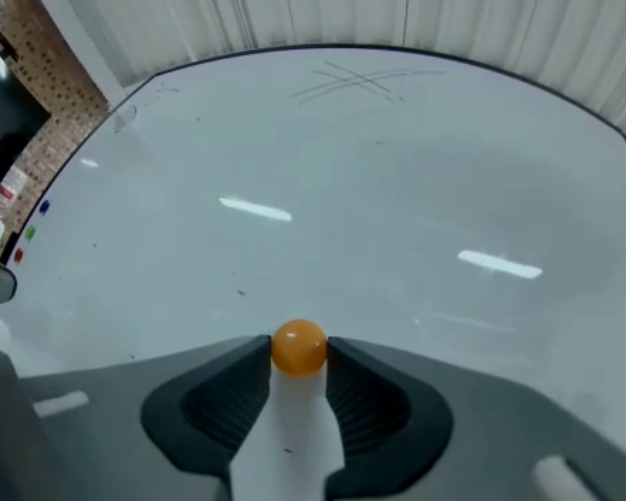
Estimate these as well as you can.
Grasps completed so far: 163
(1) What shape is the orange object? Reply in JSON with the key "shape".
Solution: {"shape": "sphere"}
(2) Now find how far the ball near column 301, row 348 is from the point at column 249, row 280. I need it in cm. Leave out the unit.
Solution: 5.5
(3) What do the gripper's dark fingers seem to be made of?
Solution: They seem to be made of black plastic or rubber.
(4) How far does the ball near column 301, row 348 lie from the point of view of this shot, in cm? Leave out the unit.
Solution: 11.7
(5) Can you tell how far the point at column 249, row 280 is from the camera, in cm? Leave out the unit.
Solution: 13.8
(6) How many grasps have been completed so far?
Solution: 163 grasps
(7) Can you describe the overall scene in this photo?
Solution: A gripper with two dark jaws holds a small orange ball above a glossy, pale surface with a dark rim. The surface has a few scribbled dark lines and bright reflections of lights, with whitish ribbed material along the far side. A brown, speckled patterned area shows in the upper left corner.
